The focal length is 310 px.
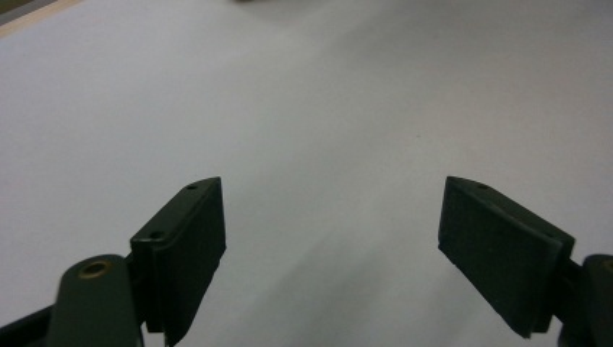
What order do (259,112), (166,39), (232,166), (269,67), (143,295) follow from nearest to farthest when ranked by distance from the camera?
1. (143,295)
2. (232,166)
3. (259,112)
4. (269,67)
5. (166,39)

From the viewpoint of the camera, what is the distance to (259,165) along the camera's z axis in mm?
179

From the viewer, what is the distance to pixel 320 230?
0.15m

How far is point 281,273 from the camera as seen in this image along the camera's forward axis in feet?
0.47

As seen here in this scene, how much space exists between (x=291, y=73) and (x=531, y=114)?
5.99 inches

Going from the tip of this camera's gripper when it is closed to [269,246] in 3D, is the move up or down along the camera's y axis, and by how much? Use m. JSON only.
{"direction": "down", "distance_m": 0.027}

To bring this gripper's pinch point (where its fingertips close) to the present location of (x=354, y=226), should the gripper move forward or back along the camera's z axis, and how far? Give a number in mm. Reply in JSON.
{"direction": "forward", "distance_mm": 38}

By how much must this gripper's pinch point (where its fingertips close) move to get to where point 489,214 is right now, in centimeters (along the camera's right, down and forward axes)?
(3.6, 0.3, -3.5)

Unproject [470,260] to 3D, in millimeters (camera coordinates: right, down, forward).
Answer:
(46, 24, 87)

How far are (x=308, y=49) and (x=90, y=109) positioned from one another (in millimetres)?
166

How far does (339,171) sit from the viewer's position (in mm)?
171

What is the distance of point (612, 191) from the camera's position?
5.76 inches

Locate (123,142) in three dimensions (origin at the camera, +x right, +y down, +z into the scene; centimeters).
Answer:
(-11.9, -2.0, 20.2)

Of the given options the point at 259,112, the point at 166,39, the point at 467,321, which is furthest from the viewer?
the point at 166,39

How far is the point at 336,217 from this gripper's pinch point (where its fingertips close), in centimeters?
4.5

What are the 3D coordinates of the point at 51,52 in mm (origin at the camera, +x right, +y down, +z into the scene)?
(-228, -108, 278)

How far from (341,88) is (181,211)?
0.518 ft

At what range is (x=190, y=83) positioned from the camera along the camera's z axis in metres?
0.23

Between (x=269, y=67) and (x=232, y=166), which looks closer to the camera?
(x=232, y=166)

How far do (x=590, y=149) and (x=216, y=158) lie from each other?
0.20 meters

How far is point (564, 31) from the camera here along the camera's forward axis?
0.22 m

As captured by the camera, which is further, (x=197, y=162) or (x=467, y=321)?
(x=197, y=162)

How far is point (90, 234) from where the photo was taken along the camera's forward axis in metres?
0.17

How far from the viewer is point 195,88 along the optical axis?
226 mm

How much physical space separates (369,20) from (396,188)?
15.9cm

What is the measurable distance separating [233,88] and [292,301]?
15.1cm
